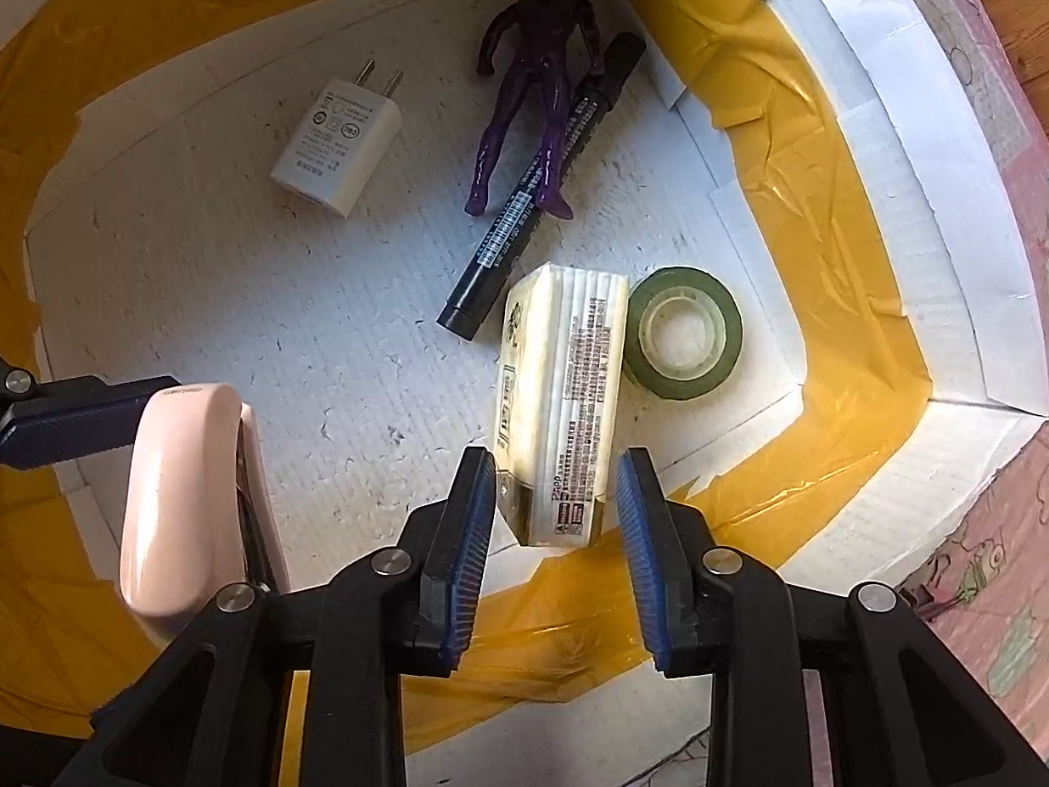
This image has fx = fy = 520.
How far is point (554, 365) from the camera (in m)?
0.13
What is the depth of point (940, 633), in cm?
21.2
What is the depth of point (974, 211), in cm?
8.7
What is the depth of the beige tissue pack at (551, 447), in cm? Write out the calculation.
Actual size ≈ 7.4 cm
Edges: (540, 548), (571, 266)
Size in the image = √((571 − 540)² + (548 − 266)²) = 284 px
Depth = focal length × actual size / size in the image = 520 × 7.4 / 284 = 13.5 cm
